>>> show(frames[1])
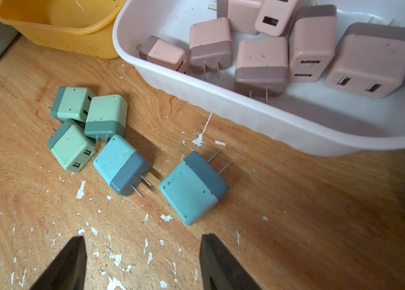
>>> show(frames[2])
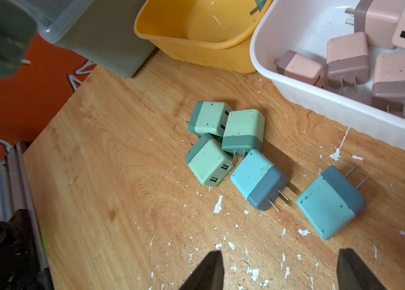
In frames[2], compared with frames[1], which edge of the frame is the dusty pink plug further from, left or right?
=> left
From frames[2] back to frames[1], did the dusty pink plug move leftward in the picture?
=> yes
